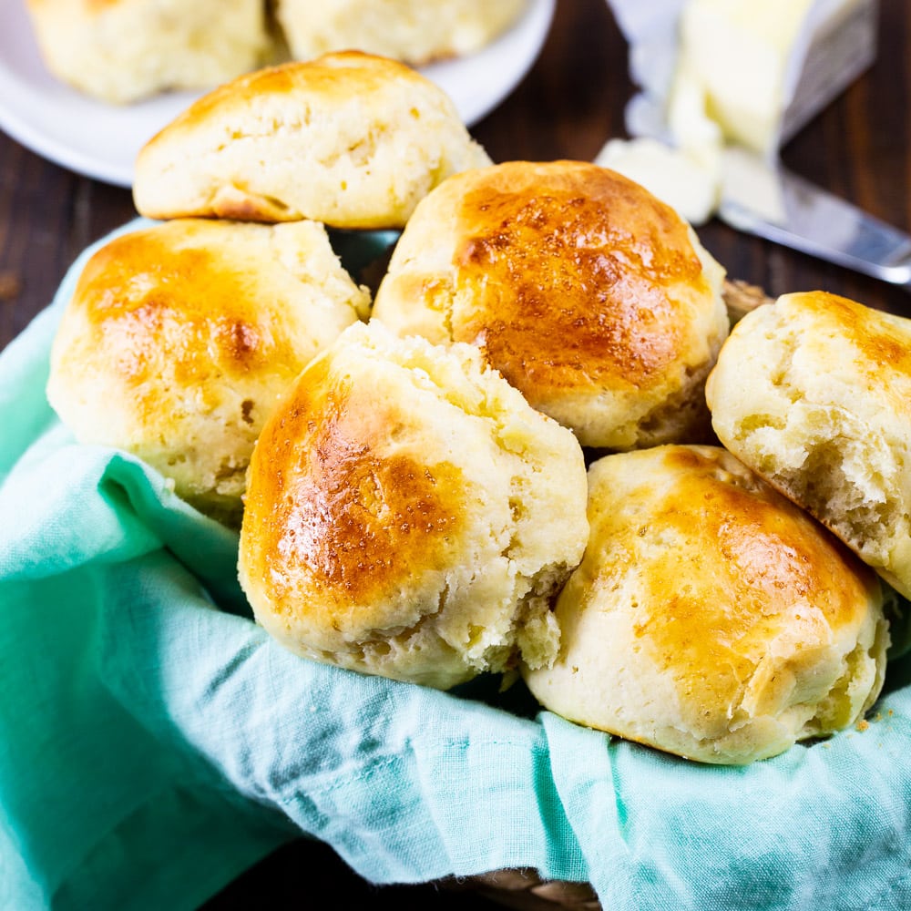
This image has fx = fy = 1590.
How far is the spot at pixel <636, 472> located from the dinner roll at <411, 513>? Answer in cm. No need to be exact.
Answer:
5 centimeters
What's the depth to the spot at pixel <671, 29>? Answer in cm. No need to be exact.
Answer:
49 centimeters
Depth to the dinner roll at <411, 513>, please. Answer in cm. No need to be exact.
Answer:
26 centimeters
